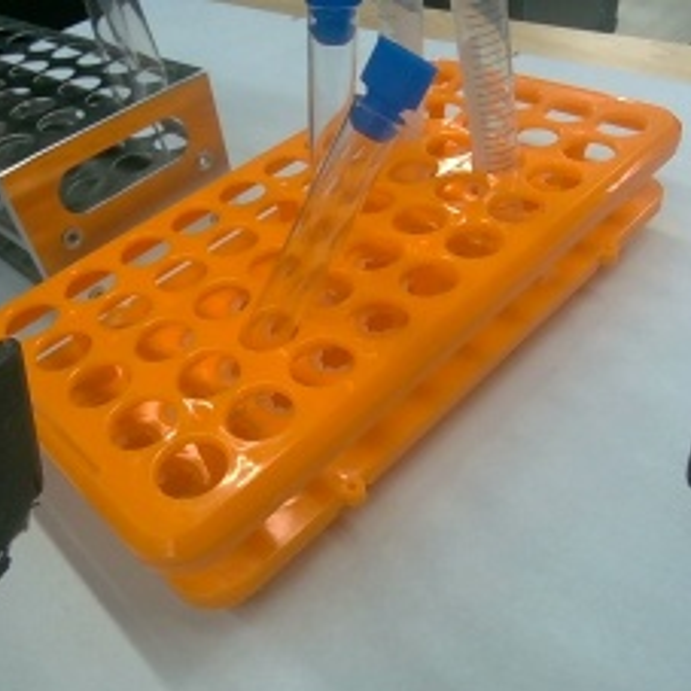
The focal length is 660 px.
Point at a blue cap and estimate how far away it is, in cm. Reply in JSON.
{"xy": [400, 74], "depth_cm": 15.3}
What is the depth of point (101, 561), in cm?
20.3
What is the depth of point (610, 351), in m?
0.233
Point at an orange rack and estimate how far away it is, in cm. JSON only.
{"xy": [220, 442], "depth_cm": 16.6}
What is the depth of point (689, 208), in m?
0.283
